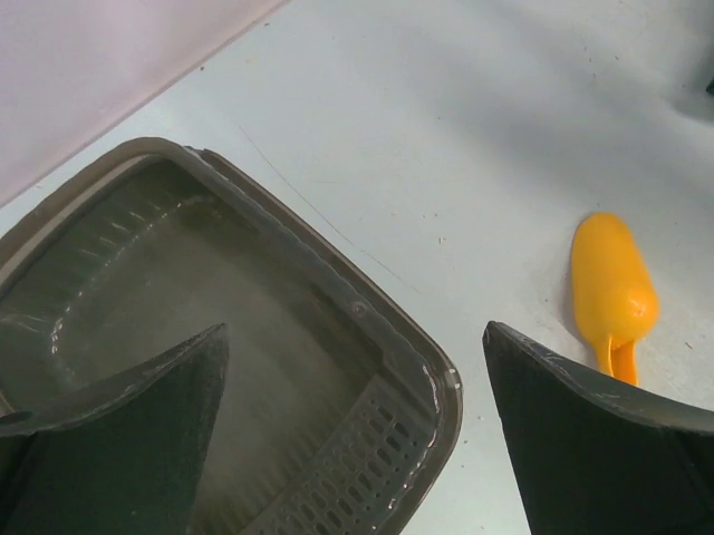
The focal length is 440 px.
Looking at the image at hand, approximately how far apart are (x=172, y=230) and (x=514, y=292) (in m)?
0.320

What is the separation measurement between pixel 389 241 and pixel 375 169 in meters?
0.076

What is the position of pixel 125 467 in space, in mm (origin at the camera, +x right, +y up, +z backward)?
(-46, -38, -84)

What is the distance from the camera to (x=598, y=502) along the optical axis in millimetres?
80

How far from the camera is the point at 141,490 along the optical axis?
3.55 inches

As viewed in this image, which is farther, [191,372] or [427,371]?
[427,371]

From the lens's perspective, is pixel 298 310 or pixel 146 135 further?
pixel 146 135

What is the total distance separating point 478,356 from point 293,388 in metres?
0.158

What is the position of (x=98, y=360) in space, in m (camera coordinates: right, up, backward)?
(-0.240, -0.079, -0.394)

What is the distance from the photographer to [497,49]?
0.452 meters

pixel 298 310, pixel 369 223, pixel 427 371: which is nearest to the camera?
pixel 427 371

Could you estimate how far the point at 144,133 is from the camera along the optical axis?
1.535 ft

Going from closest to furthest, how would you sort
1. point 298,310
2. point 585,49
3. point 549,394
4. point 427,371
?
point 549,394
point 427,371
point 298,310
point 585,49

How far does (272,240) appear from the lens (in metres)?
0.315

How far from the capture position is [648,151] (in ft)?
1.328

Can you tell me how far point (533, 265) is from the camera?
0.385 meters

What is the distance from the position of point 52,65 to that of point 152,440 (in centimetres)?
45.5

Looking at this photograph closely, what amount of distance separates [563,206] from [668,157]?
11.0cm

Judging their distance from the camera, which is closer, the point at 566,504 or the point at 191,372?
the point at 566,504

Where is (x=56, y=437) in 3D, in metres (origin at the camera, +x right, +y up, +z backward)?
(-0.047, -0.025, -0.066)

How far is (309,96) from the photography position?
45.8 centimetres

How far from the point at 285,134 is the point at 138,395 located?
0.398 meters

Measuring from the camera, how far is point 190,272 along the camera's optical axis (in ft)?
1.336
